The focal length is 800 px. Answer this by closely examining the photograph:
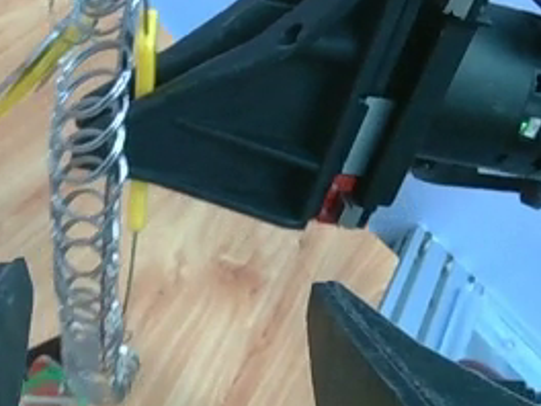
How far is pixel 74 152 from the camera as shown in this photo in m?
0.19

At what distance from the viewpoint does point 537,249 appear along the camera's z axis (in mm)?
762

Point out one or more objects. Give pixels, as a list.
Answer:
- ring [91, 204]

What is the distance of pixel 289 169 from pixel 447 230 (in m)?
0.55

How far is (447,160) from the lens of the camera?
0.922 ft

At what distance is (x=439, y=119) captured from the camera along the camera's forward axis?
26.1 cm

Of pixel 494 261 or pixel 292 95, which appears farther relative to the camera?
pixel 494 261

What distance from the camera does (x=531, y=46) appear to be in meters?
0.27

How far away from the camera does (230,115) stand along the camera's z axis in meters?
0.25

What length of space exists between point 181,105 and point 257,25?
4.1cm

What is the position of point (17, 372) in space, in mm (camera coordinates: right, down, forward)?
(-43, 29, 134)

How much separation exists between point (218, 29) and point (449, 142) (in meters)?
0.08

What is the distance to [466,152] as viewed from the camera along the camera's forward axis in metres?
0.27

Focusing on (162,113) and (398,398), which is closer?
(398,398)

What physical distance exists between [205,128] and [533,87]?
10.5 cm

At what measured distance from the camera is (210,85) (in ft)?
0.81

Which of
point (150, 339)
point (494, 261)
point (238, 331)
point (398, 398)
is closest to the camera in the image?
point (398, 398)

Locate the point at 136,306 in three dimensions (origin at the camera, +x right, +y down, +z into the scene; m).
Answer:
(-0.090, 0.069, 0.527)
